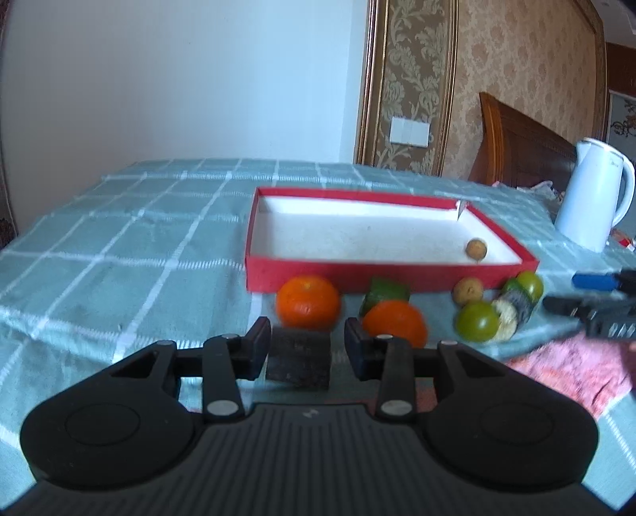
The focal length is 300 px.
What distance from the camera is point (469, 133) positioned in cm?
107.7

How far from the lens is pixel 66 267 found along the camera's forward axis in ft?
0.74

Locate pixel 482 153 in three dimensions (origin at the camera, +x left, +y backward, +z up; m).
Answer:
(-0.746, -1.072, 0.419)

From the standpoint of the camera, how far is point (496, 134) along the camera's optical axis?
99.5 centimetres

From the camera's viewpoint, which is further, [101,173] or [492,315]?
[101,173]

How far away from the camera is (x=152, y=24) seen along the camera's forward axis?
57.5cm

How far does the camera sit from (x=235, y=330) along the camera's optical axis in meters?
0.19

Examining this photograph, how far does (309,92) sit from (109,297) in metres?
0.85

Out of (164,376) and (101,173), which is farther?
(101,173)

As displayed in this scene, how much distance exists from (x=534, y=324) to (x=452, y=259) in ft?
0.41

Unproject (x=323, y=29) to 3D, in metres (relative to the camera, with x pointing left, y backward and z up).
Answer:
(-0.044, -0.746, 0.701)

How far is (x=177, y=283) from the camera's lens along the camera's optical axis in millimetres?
234

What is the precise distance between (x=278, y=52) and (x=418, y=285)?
32.67 inches

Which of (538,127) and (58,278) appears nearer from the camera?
(58,278)

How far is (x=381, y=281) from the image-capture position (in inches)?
8.25

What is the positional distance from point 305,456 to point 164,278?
22.9cm

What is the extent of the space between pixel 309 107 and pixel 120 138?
23.58 inches

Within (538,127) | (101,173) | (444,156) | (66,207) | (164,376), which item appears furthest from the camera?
(538,127)

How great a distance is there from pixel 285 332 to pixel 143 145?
85.4cm

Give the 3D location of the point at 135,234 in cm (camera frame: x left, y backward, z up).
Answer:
(20.2, -30.1, 1.8)

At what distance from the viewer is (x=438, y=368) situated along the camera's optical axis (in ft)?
0.27

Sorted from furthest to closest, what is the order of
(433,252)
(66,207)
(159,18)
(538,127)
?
(538,127) → (159,18) → (66,207) → (433,252)

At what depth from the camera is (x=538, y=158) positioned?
3.892 feet
